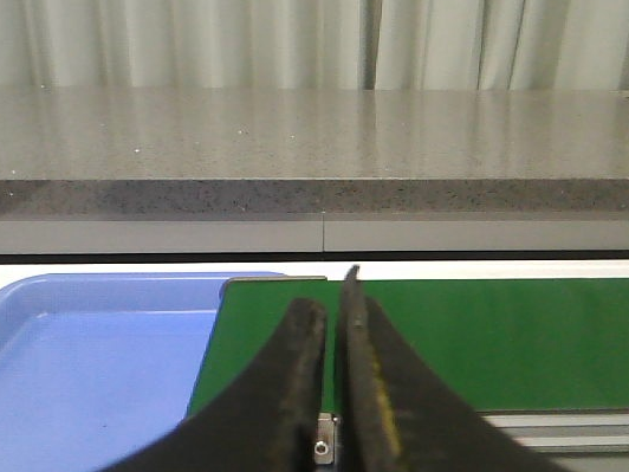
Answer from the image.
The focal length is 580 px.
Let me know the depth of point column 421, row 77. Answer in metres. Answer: 1.180
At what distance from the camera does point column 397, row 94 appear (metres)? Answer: 1.126
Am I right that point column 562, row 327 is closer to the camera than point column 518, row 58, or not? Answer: yes
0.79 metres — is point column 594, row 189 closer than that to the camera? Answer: yes
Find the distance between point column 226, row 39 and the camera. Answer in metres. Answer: 1.143
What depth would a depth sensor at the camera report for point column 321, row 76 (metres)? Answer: 1.182
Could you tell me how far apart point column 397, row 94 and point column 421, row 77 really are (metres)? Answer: 0.092
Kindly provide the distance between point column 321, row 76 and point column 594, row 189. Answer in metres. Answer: 0.704
